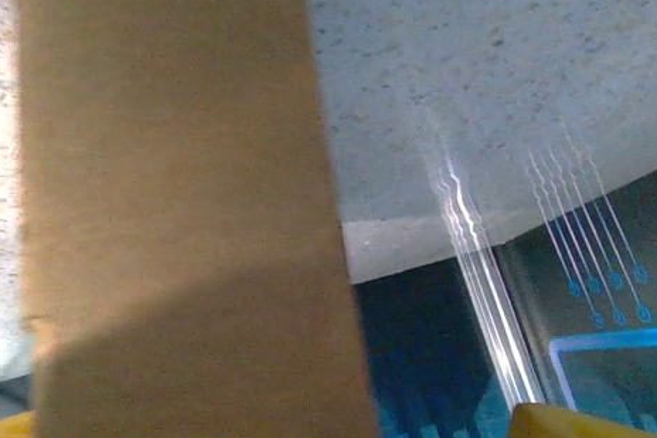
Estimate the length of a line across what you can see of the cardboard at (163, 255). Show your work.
Real span ≈ 4.0 cm
Endpoints: (23, 265), (341, 244)
Span in the image = √((341 - 23)² + (265 - 244)²) = 319 px
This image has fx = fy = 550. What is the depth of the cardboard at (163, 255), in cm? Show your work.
Distance = focal length × real span / span in the image = 550 × 4.0 / 319 = 6.9 cm
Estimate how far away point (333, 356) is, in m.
0.064
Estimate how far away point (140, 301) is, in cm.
6.8
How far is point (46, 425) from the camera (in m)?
0.065
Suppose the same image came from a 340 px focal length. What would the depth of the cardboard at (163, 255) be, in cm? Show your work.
Distance = focal length × real span / span in the image = 340 × 4.0 / 319 = 4.3 cm
